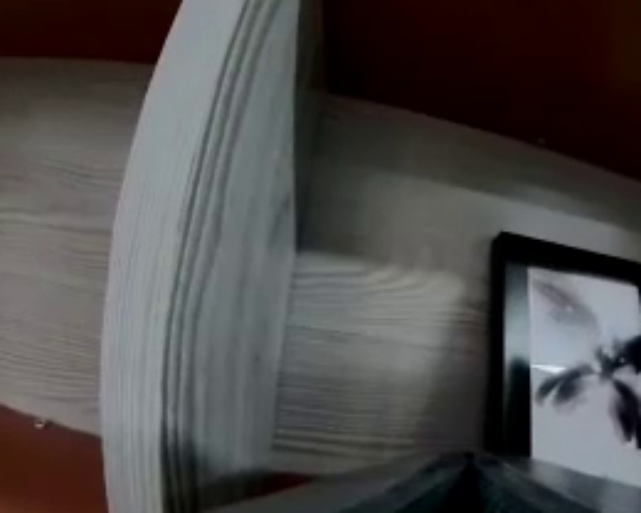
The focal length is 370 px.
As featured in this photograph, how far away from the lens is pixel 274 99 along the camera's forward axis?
0.101m

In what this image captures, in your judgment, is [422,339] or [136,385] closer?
[136,385]

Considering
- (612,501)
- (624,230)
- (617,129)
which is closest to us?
(612,501)

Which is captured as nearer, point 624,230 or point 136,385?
point 136,385

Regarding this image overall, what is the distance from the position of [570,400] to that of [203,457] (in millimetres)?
159

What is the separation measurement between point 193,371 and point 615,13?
144 millimetres

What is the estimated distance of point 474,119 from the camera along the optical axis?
179 millimetres

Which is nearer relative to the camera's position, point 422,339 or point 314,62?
point 314,62

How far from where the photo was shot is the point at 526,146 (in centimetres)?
18.6

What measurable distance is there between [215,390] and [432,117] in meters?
0.169

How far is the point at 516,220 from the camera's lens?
186 mm

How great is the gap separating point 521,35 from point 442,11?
0.094 feet

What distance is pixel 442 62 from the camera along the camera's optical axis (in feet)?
0.454

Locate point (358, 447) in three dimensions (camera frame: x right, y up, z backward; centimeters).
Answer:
(1.5, -10.2, -18.9)

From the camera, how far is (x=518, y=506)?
6.7 centimetres

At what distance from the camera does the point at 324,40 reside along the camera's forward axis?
0.144 m

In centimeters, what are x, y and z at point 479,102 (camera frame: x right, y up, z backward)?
(7.2, 7.6, -16.1)

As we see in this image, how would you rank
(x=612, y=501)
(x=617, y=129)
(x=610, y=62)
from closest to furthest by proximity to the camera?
(x=612, y=501), (x=610, y=62), (x=617, y=129)

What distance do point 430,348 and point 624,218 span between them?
152 millimetres

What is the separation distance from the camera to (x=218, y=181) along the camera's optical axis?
0.250 feet

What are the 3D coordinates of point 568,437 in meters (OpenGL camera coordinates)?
(0.110, -0.088, -0.136)

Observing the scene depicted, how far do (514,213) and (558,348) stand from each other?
0.080 metres

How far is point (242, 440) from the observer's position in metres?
0.123
